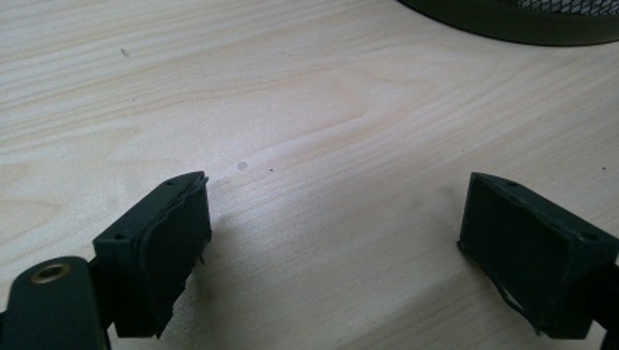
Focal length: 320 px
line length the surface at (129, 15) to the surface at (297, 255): 6 in
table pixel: (292, 108)
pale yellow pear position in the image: Not visible
